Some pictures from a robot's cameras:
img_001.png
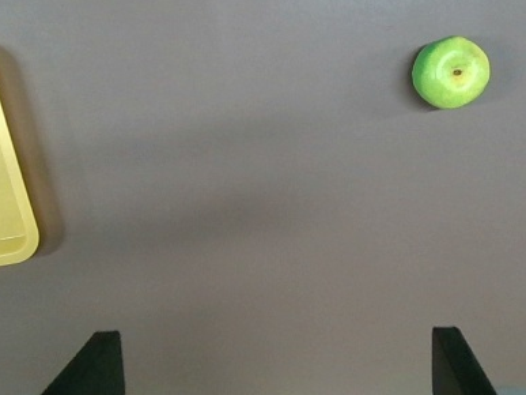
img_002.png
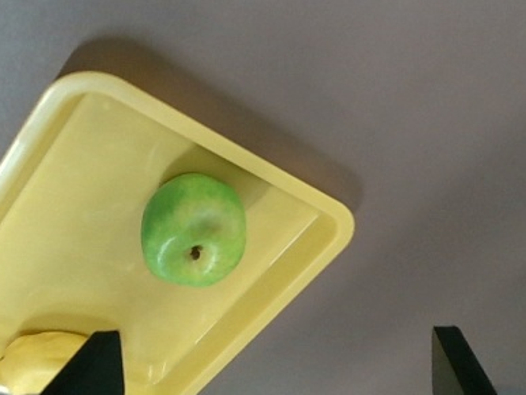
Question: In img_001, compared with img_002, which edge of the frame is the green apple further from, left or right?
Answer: left

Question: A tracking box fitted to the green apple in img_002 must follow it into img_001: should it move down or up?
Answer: up

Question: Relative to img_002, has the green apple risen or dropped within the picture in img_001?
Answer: risen

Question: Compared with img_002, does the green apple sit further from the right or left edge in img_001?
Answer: left

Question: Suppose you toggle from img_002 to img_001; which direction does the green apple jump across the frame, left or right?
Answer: right

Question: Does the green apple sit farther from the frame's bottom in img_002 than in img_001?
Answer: no

